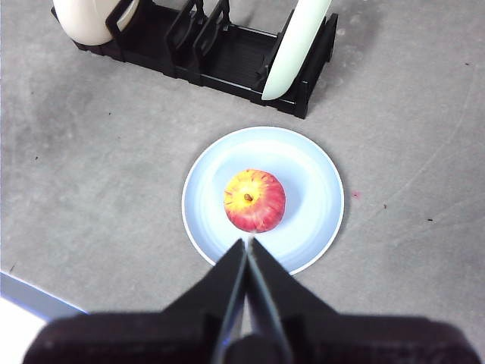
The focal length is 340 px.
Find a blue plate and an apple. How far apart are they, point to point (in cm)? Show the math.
Blue plate: at (276, 151), depth ≈ 46.6 cm
Apple: at (255, 199), depth ≈ 37.8 cm
Difference across the image ≈ 6.8 cm
Depth difference = 46.6 − 37.8 = 8.8 cm
Distance = √(difference across the image² + depth difference²) = √(6.8² + 8.8²) = 11.1 cm
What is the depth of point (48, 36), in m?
0.592
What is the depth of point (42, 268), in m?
0.436
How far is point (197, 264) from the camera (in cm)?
42.2
